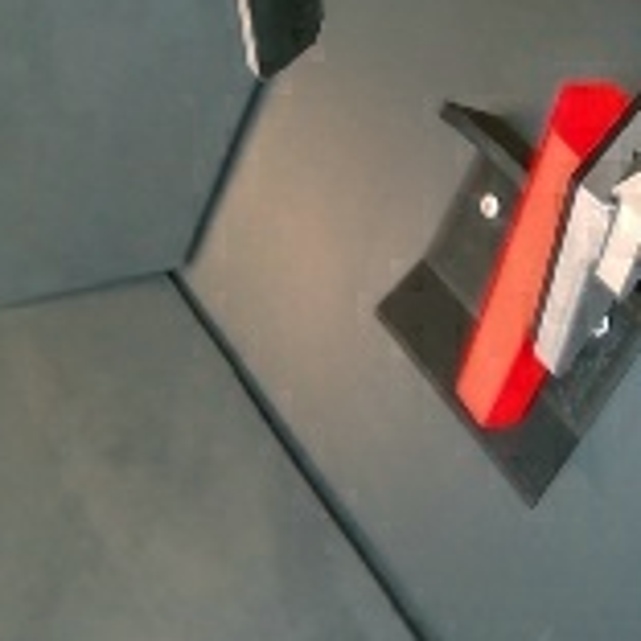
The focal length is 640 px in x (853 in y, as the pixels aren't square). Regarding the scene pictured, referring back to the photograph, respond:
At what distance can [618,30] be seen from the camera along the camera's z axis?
0.313 meters

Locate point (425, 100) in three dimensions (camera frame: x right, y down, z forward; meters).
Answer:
(0.063, -0.099, 0.379)

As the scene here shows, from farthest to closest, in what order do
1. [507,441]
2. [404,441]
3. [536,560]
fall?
1. [404,441]
2. [536,560]
3. [507,441]

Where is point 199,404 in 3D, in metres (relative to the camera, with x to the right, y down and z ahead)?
(-0.087, 0.045, 0.476)

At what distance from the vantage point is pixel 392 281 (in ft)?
1.327

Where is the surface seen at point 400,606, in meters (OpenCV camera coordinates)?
(0.054, 0.142, 0.426)

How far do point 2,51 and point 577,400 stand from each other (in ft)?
1.303

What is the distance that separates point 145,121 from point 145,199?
4.6cm

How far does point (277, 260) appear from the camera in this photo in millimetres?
457

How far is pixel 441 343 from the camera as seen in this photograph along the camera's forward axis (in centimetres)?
36.2

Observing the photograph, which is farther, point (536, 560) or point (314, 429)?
point (314, 429)

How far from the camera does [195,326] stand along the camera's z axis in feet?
1.638

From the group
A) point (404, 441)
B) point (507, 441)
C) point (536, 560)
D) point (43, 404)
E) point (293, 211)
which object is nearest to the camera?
point (507, 441)

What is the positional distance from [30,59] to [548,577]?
410mm

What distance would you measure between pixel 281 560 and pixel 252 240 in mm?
169

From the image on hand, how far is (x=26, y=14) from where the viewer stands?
425 mm

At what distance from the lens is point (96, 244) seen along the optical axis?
0.498 meters

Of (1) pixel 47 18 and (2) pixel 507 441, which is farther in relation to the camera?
(1) pixel 47 18

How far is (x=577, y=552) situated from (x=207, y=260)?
0.991 feet

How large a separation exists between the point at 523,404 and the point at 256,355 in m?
0.213

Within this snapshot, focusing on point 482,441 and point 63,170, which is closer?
point 482,441

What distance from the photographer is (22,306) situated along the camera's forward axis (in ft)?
1.706

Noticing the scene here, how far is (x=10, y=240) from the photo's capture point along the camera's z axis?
495 mm
